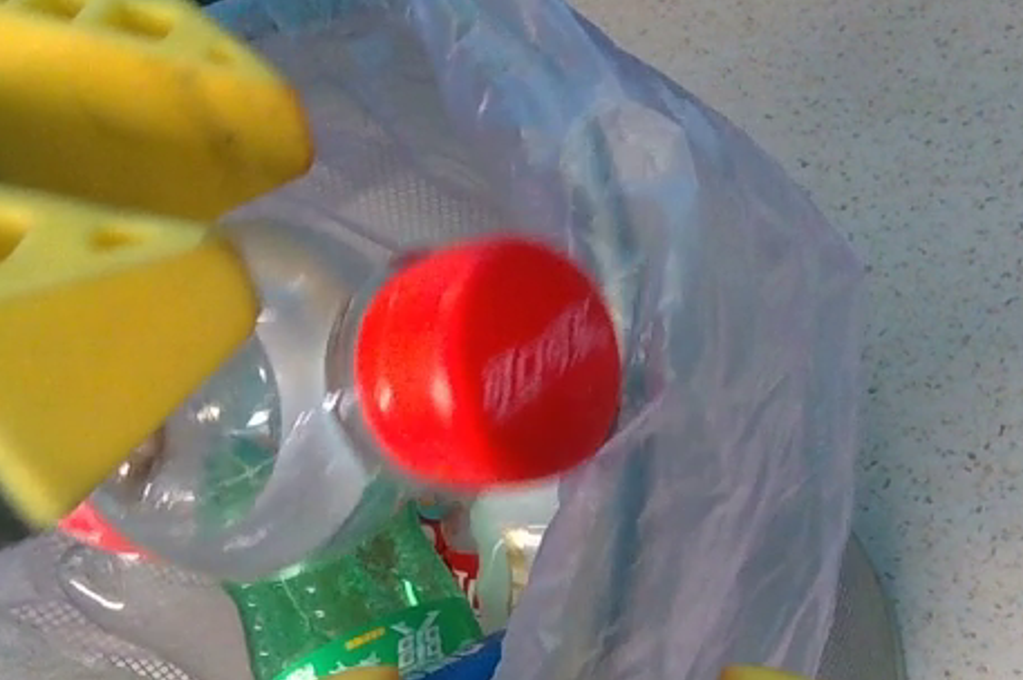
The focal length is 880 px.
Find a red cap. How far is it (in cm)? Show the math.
Position in the image: (489, 354)
Edges: (356, 385), (617, 342)
Apparent size = sqrt((617 - 356)^2 + (385 - 342)^2) = 265 px
True size ≈ 3.2 cm
Distance = focal length * true size / apparent size = 880 * 3.2 / 265 = 10.6 cm
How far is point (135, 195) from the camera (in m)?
0.148
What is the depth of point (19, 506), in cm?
10.3
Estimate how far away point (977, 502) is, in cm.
34.6
